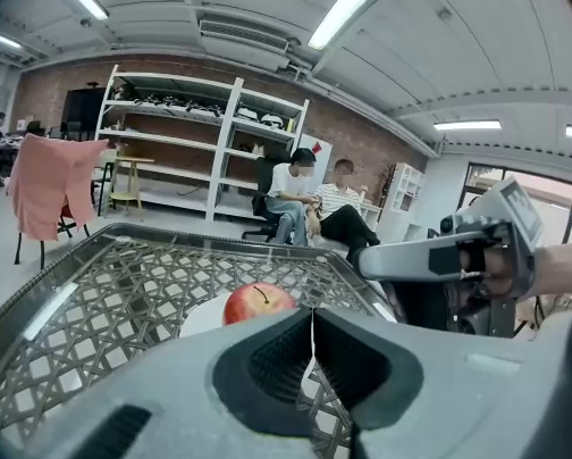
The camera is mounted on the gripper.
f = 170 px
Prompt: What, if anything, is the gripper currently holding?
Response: Nothing appears to be held.

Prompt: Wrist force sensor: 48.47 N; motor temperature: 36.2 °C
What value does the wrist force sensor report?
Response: 48.47 N

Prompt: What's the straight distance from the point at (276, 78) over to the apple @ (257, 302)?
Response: Somewhere around 11.9 feet.

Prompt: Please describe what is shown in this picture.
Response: A gripper is positioned above a lattice-patterned surface bearing an apple on a white dish, in a room with white shelving, a brick wall, a pink cloth draped over a chair, and two seated people in the background.

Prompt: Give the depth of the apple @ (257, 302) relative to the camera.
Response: That's 0.5 feet.

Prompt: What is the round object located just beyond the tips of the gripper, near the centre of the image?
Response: It is a red and yellow apple.

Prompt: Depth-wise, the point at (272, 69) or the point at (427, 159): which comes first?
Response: I'd say the point at (272, 69).

